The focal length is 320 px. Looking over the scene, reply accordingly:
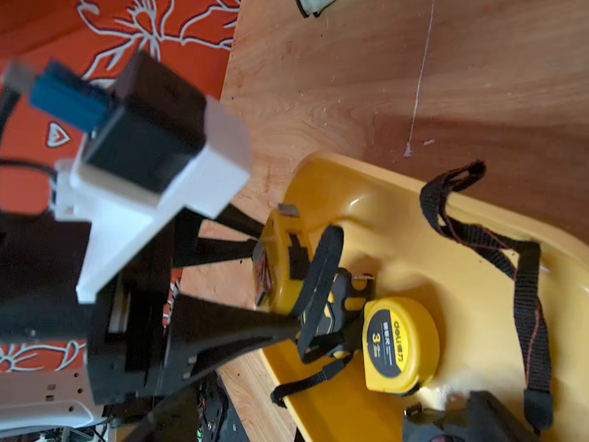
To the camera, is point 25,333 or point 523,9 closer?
point 25,333

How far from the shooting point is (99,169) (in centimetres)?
11.8

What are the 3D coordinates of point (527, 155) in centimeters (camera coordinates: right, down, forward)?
(13.7, -3.6, 17.2)

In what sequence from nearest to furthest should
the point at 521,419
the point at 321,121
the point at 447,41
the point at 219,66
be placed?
the point at 521,419 < the point at 447,41 < the point at 321,121 < the point at 219,66

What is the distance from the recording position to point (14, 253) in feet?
0.523

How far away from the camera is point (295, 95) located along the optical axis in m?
0.433

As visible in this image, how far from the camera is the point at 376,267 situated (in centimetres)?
25.8

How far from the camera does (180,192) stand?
0.126m

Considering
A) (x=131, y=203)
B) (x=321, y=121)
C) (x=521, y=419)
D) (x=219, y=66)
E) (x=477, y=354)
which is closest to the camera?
(x=131, y=203)

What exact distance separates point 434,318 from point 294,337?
3.78 inches

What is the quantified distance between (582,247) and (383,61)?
24.8 cm

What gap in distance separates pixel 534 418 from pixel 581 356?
0.120 feet

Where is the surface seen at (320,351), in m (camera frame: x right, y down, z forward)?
(0.019, 0.085, 0.222)

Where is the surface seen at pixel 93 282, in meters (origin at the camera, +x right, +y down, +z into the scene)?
(-0.083, 0.024, 0.146)

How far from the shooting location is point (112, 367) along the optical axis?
15.0cm

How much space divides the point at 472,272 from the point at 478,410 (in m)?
0.118

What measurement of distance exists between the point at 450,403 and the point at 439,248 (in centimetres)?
9.2

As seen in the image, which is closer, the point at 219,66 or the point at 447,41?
the point at 447,41

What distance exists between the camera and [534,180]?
167mm

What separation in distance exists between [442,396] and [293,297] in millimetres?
114

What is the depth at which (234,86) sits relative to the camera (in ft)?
2.137

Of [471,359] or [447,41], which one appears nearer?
[471,359]

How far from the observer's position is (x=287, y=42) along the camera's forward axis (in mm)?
479
